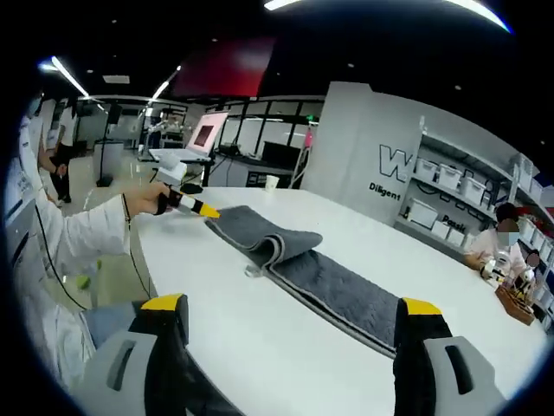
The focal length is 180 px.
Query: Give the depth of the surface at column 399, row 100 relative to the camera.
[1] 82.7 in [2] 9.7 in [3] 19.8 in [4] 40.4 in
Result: [1] 82.7 in
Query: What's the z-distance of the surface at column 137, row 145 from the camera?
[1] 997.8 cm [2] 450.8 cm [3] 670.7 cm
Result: [2] 450.8 cm
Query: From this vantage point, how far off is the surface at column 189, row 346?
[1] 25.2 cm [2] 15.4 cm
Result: [2] 15.4 cm
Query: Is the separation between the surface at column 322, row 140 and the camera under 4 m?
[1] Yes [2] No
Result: [1] Yes
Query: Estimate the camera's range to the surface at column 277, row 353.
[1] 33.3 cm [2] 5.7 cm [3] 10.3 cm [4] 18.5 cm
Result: [4] 18.5 cm
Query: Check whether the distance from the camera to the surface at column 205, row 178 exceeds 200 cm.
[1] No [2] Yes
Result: [1] No
